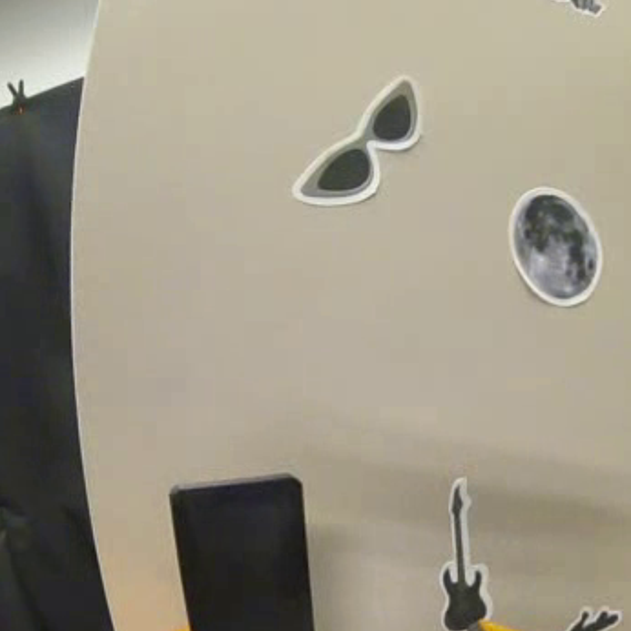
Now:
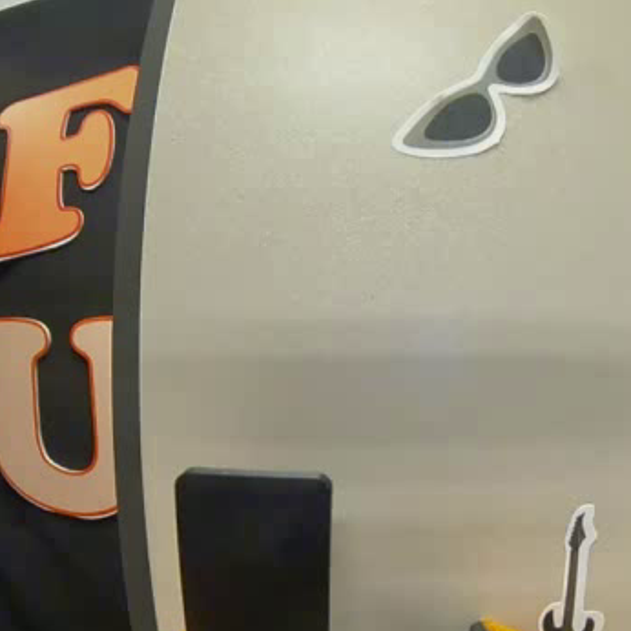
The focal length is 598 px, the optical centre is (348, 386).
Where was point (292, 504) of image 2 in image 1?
moved
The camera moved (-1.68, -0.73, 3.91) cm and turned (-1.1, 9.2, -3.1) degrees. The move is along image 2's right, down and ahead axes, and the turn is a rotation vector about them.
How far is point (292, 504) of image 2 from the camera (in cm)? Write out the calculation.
In image 1: it moved, so can't triangulate
Depth ≈ 12.4 cm
